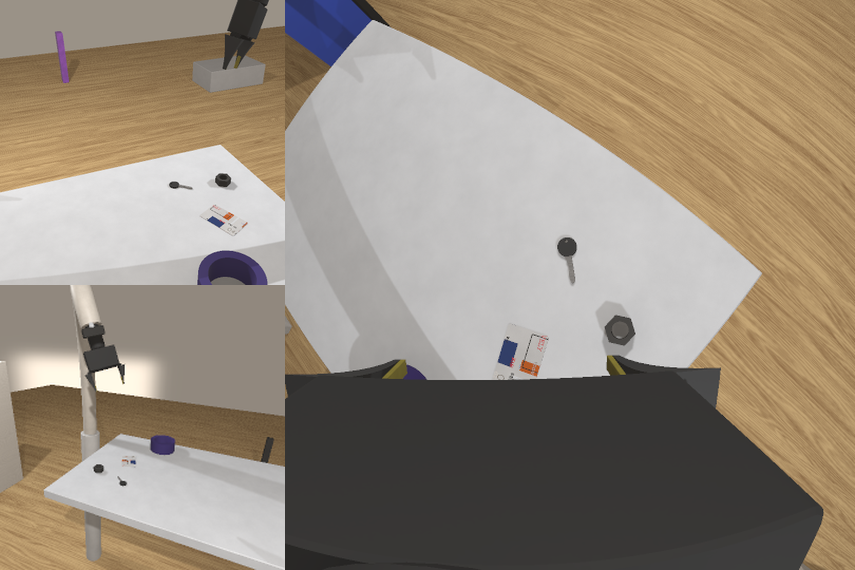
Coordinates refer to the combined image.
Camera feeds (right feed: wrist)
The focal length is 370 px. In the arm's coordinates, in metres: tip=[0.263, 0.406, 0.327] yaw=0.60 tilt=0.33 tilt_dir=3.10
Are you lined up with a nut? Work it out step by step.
Nut: pixel (615, 339)
Spot straight below the gripper: (586, 330)
Offset right in the image ≈ 0.037 m
Offset up in the image ≈ -0.010 m
Image right, in the arm's axes = (cos(yaw), sin(yaw)) = (cos(0.60), sin(0.60)) = (0.825, 0.565)
Image up, in the arm's axes = (-sin(yaw), cos(yaw)) = (-0.565, 0.825)
Move = offset right × image right + offset up × image up = 0.037 × (0.825, 0.565) + (-0.010) × (-0.565, 0.825) = (0.036, 0.013) m
Goal = tip + move = (0.263, 0.406) + (0.036, 0.013) = (0.299, 0.419) m
Distance to move = √(0.036² + 0.013²) = 0.038 m
Lined up (within 0.02 m)? 0.038 ≥ 0.02, so no
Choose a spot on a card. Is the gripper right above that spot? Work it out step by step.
Card: pixel (521, 354)
Spot straight below the gripper: (586, 330)
Offset right in the image ≈ -0.081 m
Offset up in the image ≈ -0.027 m
Image right, in the arm's axes = (cos(yaw), sin(yaw)) = (cos(0.60), sin(0.60)) = (0.825, 0.565)
Image up, in the arm's axes = (-sin(yaw), cos(yaw)) = (-0.565, 0.825)
Move = offset right × image right + offset up × image up = -0.081 × (0.825, 0.565) + (-0.027) × (-0.565, 0.825) = (-0.052, -0.068) m
Goal = tip + move = (0.263, 0.406) + (-0.052, -0.068) = (0.211, 0.338) m
Distance to move = √((-0.052)² + (-0.068)²) = 0.086 m
Lined up (within 0.02 m)? 0.086 ≥ 0.02, so no
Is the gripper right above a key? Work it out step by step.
Key: pixel (568, 252)
Spot straight below the gripper: (586, 330)
Offset right in the image ≈ -0.017 m
Offset up in the image ≈ 0.095 m
Image right, in the arm's axes = (cos(yaw), sin(yaw)) = (cos(0.60), sin(0.60)) = (0.825, 0.565)
Image up, in the arm's axes = (-sin(yaw), cos(yaw)) = (-0.565, 0.825)
Move = offset right × image right + offset up × image up = -0.017 × (0.825, 0.565) + 0.095 × (-0.565, 0.825) = (-0.068, 0.069) m
Goal = tip + move = (0.263, 0.406) + (-0.068, 0.069) = (0.195, 0.475) m
Distance to move = √((-0.068)² + 0.069²) = 0.097 m
Lined up (within 0.02 m)? 0.097 ≥ 0.02, so no
